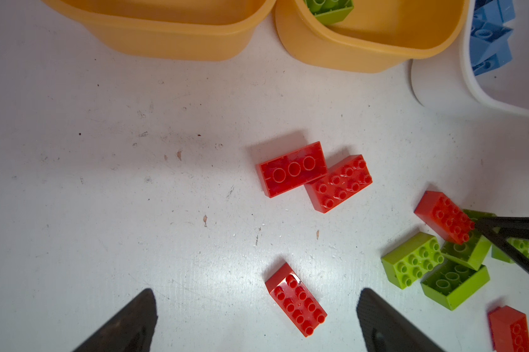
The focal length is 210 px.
Query: If the image is read out row by row starting from the top, is the lime green lego at (416, 255) reached before the blue lego at (489, 36)?
Result: no
Query: If y grows downward from the top of the photo, does the lime green lego at (416, 255) have a smaller y than the blue lego at (489, 36)?
Result: no
